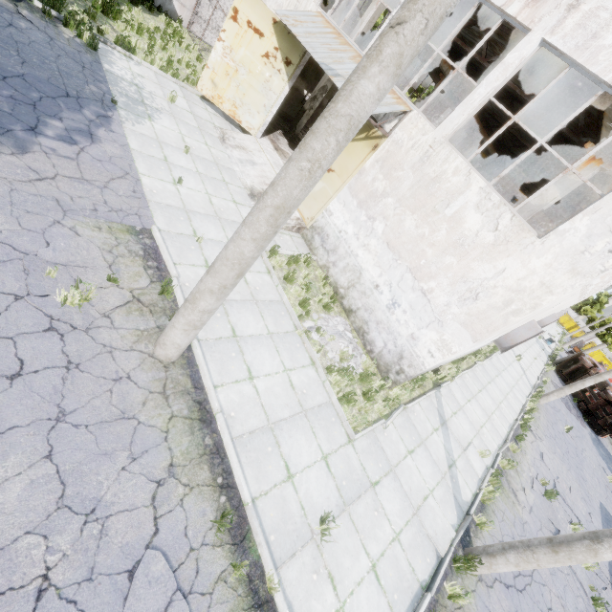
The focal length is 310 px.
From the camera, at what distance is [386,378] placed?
9.48 m

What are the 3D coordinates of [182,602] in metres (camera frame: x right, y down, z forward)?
(-1.50, 3.61, 3.72)

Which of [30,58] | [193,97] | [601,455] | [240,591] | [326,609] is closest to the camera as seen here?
[240,591]

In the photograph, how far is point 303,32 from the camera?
10008 mm

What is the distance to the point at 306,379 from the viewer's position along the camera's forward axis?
7434 mm

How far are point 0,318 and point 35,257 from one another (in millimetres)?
1219

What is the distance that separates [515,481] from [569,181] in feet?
34.9

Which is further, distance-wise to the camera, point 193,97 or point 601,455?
point 601,455

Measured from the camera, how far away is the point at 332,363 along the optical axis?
7.93 metres

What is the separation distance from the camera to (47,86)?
25.0ft

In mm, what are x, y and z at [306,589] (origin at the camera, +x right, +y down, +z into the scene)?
(7, 4387, 4734)

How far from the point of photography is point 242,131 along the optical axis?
14289 millimetres

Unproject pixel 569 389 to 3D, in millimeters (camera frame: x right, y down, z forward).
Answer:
(16210, 5148, 18828)

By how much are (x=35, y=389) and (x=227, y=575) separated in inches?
142

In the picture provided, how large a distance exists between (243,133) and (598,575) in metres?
22.4

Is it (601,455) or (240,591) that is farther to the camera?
(601,455)

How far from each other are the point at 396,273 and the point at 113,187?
7.71m

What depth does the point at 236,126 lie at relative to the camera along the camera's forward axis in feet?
46.6

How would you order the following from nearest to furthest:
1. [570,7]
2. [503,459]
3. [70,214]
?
[70,214], [570,7], [503,459]

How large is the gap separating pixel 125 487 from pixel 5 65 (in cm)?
974

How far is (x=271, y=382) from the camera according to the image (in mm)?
6664

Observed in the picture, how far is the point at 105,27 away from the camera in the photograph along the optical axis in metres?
11.1

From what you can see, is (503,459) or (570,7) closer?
(570,7)
